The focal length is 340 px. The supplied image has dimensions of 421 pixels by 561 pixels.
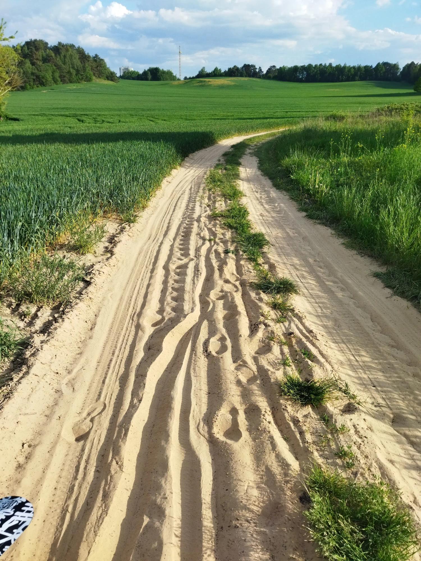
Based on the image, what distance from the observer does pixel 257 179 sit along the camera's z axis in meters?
11.6

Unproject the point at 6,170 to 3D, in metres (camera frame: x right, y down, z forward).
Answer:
(-4.97, -2.67, 8.19)

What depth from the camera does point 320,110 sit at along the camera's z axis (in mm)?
41656

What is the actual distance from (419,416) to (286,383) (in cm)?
106

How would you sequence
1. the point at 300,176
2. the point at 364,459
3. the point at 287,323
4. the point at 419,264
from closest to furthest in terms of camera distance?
the point at 364,459
the point at 287,323
the point at 419,264
the point at 300,176

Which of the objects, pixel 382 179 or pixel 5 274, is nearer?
pixel 5 274

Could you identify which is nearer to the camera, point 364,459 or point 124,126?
point 364,459

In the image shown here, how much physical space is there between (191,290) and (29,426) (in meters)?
2.52

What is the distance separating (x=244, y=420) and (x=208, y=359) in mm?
786

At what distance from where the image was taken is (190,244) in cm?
624

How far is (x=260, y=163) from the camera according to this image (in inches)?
560

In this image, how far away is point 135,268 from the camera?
5.41 metres

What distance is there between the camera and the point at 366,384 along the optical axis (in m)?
3.00

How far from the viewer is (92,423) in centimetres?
265

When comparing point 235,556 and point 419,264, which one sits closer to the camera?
point 235,556

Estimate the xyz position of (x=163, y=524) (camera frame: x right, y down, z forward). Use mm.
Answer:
(-274, 1414, 1948)

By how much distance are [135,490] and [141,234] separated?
5.32m

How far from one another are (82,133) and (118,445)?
23665 millimetres

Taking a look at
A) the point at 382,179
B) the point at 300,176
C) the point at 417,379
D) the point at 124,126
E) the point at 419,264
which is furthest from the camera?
the point at 124,126

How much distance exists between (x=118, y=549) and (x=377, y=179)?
900cm

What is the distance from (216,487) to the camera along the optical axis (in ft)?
7.09

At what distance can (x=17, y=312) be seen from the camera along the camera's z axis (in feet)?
12.4

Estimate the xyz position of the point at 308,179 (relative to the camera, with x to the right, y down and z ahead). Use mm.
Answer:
(2717, -2795, 9305)
